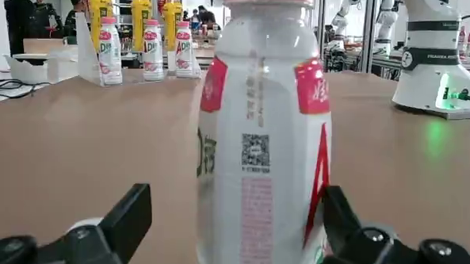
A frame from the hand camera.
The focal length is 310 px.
The gripper tips — how far from the white plastic drink bottle near (261, 158)?
(A) 9 centimetres
(B) 5 centimetres
B
